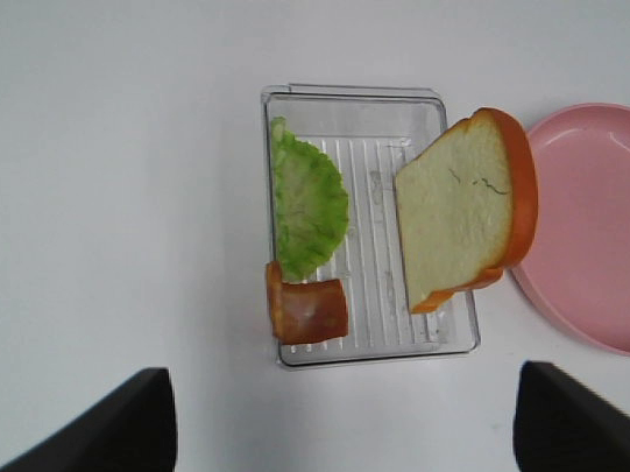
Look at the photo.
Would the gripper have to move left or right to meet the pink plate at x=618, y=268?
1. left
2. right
2. right
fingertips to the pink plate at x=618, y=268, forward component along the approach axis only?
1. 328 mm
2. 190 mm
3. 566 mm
1. 328 mm
